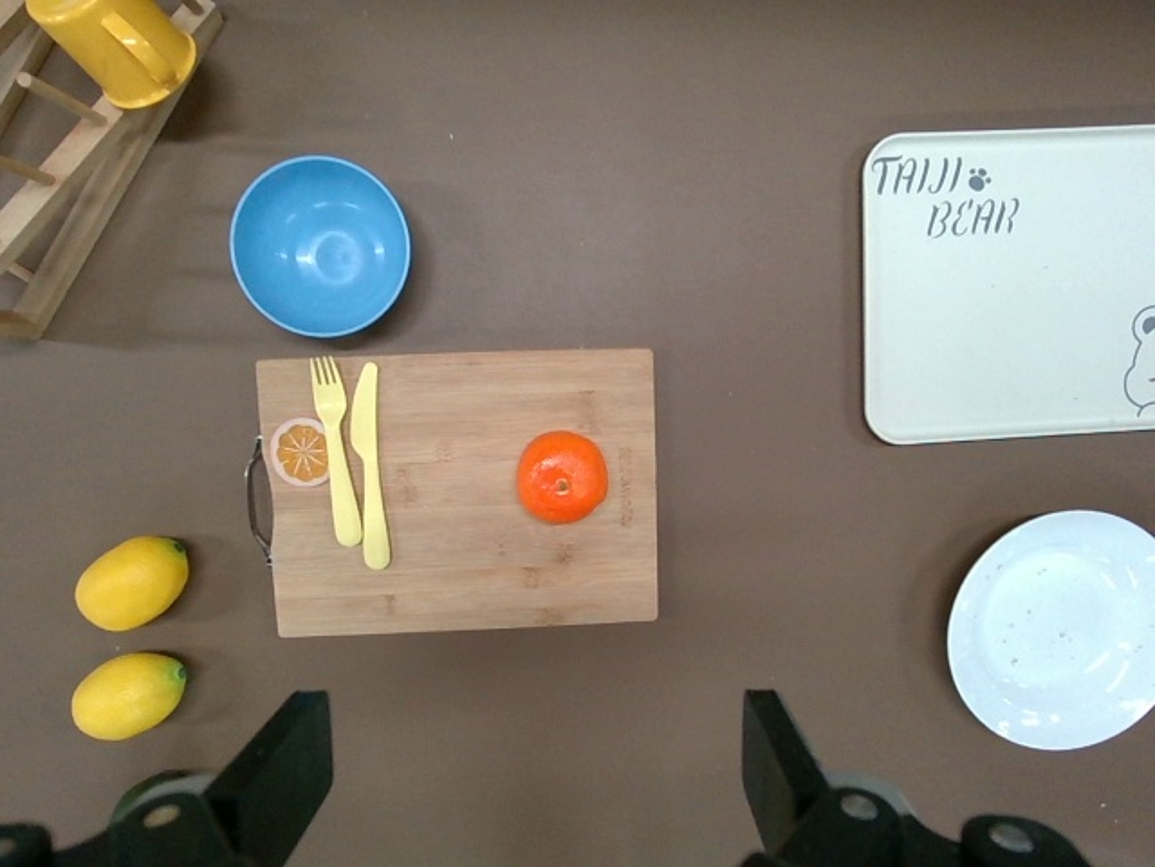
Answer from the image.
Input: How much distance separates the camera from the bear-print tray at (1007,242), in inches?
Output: The depth of the bear-print tray at (1007,242) is 23.9in.
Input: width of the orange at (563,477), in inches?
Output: The width across the orange at (563,477) works out to 2.8in.
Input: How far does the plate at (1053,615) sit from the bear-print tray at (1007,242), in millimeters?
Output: The bear-print tray at (1007,242) and the plate at (1053,615) sit about 345mm from each other.
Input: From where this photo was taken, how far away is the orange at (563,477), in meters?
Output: Measured from the camera, the orange at (563,477) is 0.541m away.
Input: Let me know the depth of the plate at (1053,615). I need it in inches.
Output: Looking through the camera, the plate at (1053,615) is about 25.5in away.
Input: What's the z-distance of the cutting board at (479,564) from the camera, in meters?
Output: The range from the camera to the cutting board at (479,564) is 0.600m.
